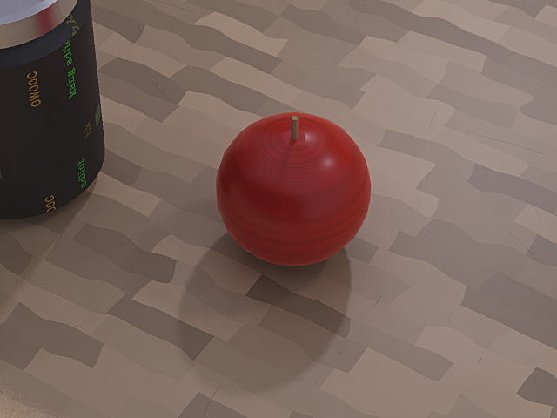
Operator: The spot at pixel (x=335, y=233) is how far from the camera? Answer in a sentence.
Robot: The distance from the camera to the spot at pixel (x=335, y=233) is 588mm.
Operator: The spot at pixel (x=89, y=24) is how far from the camera? Answer in a sentence.
Robot: The distance from the camera to the spot at pixel (x=89, y=24) is 594mm.
Operator: The spot at pixel (x=164, y=241) is how far from the camera? Answer in a sentence.
Robot: The distance from the camera to the spot at pixel (x=164, y=241) is 625mm.
Operator: The spot at pixel (x=111, y=83) is how far from the camera? Answer in a sentence.
Robot: The distance from the camera to the spot at pixel (x=111, y=83) is 690mm.
Operator: The spot at pixel (x=0, y=44) is how far from the camera? Answer in a sentence.
Robot: The distance from the camera to the spot at pixel (x=0, y=44) is 563mm.
Operator: The spot at pixel (x=88, y=163) is how far from the camera? Answer in a sentence.
Robot: The distance from the camera to the spot at pixel (x=88, y=163) is 630mm.
